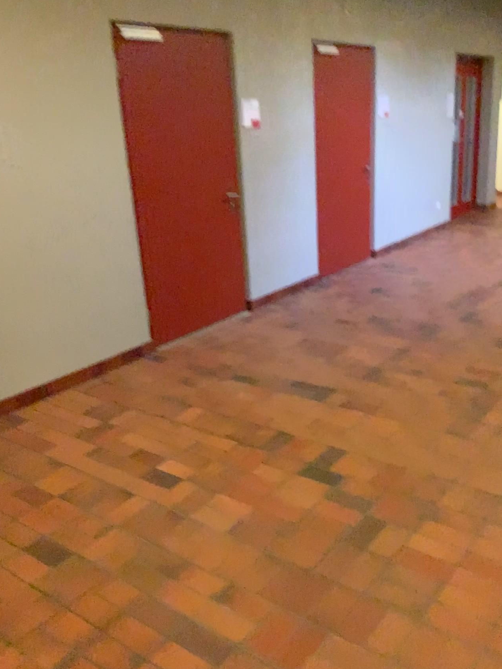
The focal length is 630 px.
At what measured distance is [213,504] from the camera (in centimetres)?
271

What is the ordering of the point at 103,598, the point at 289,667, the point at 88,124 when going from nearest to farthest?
the point at 289,667
the point at 103,598
the point at 88,124

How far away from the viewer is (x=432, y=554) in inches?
90.2

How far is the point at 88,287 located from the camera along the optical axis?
13.4ft

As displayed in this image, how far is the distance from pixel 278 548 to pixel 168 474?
0.77 m

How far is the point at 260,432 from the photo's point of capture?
10.9 feet

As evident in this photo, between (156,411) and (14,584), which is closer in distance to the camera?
(14,584)

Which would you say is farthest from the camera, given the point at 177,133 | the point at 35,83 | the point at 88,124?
the point at 177,133

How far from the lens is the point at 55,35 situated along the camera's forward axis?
11.9ft

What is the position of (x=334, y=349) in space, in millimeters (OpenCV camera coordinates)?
(577, 107, 4347)

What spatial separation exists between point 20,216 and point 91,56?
1.10 meters

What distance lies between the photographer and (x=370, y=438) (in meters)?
3.16

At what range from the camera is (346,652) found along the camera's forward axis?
6.23ft

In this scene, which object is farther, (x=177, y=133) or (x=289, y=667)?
(x=177, y=133)

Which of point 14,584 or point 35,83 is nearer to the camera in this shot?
point 14,584

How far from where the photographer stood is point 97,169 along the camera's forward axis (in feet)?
13.2

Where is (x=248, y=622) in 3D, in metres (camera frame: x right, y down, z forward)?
(-0.01, 0.93, 2.04)

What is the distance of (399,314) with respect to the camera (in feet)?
15.9

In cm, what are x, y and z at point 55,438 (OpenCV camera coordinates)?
(-105, 56, 339)

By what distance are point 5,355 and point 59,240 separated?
30.1 inches

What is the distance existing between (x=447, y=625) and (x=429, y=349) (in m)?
2.46

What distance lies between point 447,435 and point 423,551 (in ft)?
3.11

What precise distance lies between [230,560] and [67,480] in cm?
101
